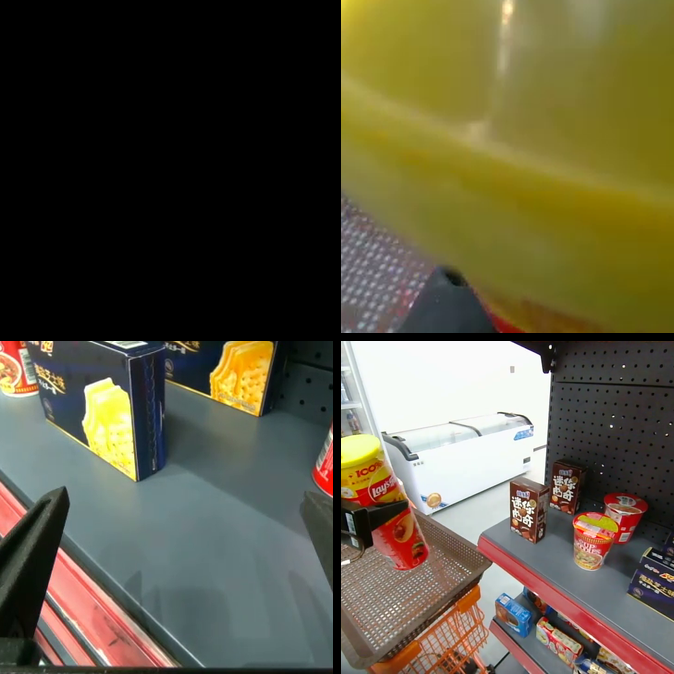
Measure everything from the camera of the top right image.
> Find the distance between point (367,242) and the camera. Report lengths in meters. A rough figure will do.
About 0.51m from the camera.
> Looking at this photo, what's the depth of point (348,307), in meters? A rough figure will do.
0.47m, roughly.
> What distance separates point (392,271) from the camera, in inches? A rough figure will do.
19in from the camera.
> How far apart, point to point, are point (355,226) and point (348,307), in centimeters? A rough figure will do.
It's about 9cm.
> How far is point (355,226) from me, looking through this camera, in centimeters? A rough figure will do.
52cm.
